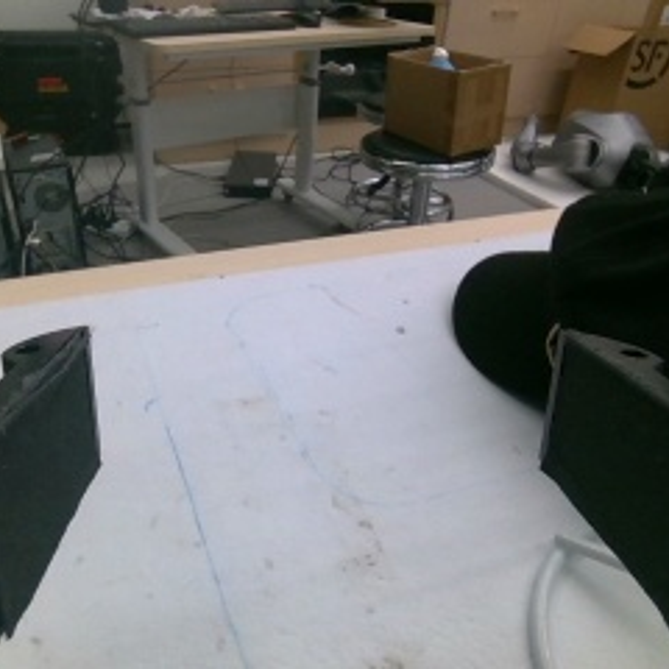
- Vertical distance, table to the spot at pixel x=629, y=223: 8.6 cm
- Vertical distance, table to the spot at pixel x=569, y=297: 5.5 cm
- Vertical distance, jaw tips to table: 12.2 cm
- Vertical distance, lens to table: 19.0 cm
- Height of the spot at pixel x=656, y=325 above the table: 5.9 cm
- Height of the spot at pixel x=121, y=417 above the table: 0.0 cm
